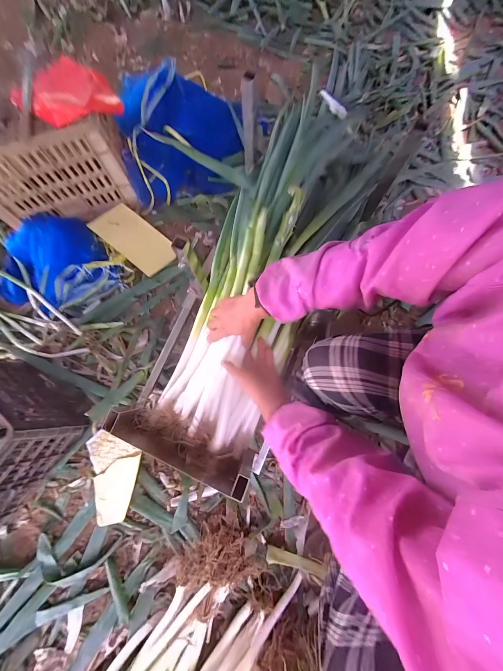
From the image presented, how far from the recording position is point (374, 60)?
115.8 centimetres

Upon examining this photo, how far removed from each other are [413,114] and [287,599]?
1653 mm

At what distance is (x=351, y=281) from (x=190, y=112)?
1378mm

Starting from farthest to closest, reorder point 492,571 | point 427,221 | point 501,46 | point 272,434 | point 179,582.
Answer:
point 501,46 > point 179,582 > point 272,434 > point 427,221 > point 492,571

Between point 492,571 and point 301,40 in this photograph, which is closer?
point 492,571

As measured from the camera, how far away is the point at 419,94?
1.047 metres

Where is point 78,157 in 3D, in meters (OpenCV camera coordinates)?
(-0.543, -0.556, 0.766)

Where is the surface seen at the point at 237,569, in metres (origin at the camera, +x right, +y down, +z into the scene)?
(-0.038, 0.551, 0.628)

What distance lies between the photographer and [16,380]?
0.714 meters

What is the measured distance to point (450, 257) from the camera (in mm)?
254

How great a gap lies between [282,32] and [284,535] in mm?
2139

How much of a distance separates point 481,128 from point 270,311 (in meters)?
1.323

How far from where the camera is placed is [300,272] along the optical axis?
385mm

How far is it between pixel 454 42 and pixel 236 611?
227.5cm

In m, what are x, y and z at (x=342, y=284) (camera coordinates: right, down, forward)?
(0.124, -0.072, 0.366)

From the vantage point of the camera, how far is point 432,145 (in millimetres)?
1020

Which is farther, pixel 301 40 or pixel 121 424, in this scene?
pixel 301 40

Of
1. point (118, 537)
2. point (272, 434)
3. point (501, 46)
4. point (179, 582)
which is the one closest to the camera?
point (272, 434)

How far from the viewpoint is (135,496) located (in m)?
0.719

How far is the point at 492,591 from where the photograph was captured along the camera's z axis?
14.5 cm

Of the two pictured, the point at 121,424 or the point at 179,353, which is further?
the point at 179,353

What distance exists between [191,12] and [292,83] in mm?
748

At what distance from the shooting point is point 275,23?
4.112 feet
